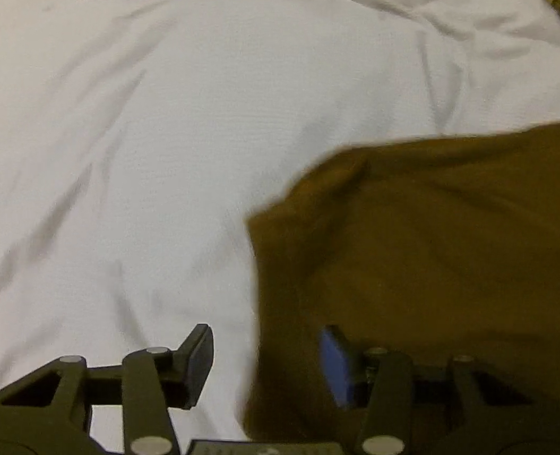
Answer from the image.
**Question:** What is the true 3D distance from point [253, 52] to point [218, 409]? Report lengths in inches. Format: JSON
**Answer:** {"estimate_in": 10.5}

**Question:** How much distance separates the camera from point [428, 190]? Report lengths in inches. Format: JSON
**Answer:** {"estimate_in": 8.8}

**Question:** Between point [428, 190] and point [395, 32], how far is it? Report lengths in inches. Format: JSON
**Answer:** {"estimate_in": 5.7}

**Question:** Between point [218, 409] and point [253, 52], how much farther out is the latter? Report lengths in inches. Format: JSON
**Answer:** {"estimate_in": 3.6}

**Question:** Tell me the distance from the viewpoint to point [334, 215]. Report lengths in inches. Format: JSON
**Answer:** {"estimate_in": 9.1}

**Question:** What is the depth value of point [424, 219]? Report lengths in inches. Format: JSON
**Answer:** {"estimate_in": 8.6}

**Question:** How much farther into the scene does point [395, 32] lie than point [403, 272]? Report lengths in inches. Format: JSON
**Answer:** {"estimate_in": 2.6}

